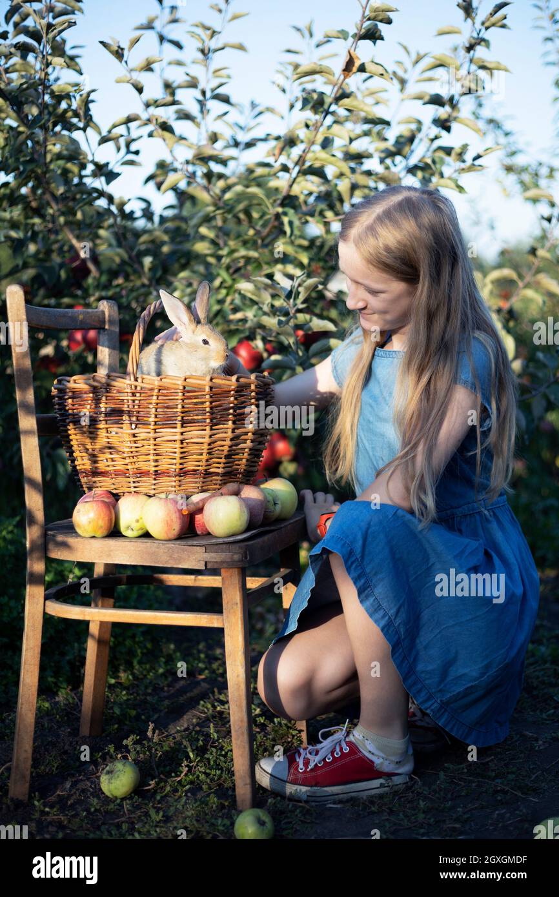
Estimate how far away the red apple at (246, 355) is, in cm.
317.2
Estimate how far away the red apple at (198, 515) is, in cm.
197.3
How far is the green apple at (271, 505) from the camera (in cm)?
212.9
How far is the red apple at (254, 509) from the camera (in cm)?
202.5
